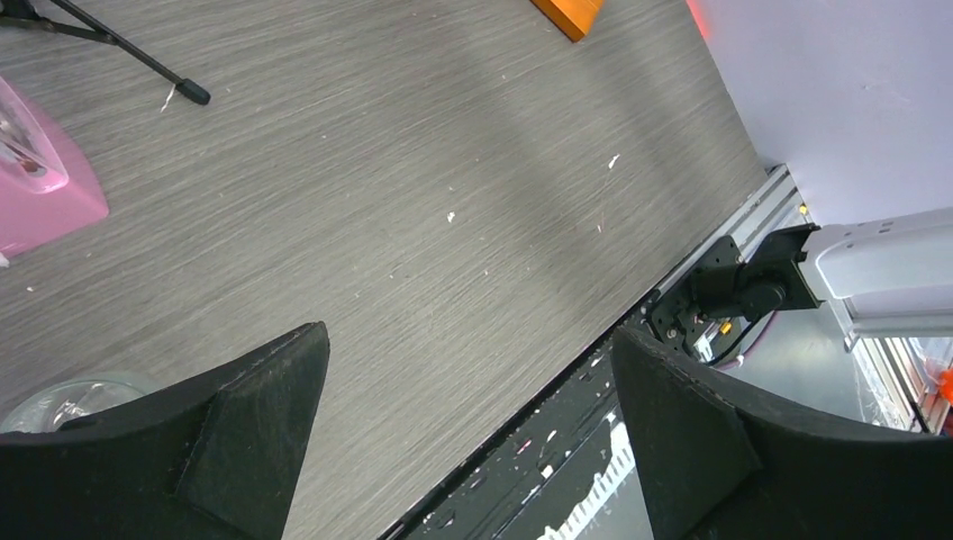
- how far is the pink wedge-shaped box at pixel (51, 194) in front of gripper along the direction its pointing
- ~126 mm.
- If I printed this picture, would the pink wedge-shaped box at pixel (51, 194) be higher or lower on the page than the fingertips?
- Higher.
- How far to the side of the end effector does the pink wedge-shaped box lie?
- Left by 236 mm.
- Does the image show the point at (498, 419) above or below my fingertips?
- Below.
